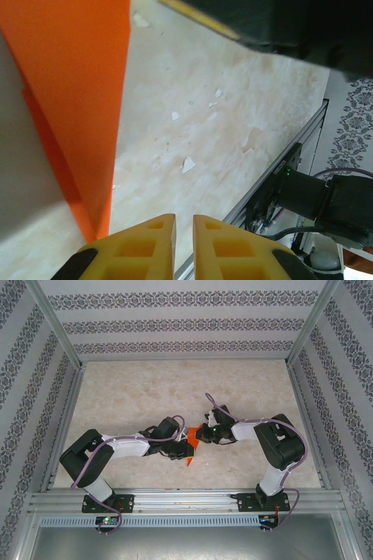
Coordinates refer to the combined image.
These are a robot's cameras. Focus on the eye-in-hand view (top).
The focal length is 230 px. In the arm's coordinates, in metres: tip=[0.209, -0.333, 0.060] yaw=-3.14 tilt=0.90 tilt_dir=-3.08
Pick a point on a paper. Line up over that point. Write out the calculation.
Paper: pixel (75, 88)
Spot straight below the gripper: (117, 185)
Gap right in the picture ≈ -0.013 m
Gap up in the picture ≈ 0.053 m
Picture right, in the arm's axes = (cos(yaw), sin(yaw)) = (cos(-3.14), sin(-3.14)) = (-1.000, -0.002)
Picture up, in the arm's axes = (-sin(yaw), cos(yaw)) = (0.002, -1.000)
Move = gap right × picture right + gap up × picture up = -0.013 × (-1.000, -0.002) + 0.053 × (0.002, -1.000) = (0.013, -0.053) m
Goal = tip + move = (0.209, -0.333) + (0.013, -0.053) = (0.222, -0.386) m
Distance to move = √(0.013² + (-0.053)²) = 0.055 m
Lined up already (within 0.02 m)? 0.055 ≥ 0.02, so no
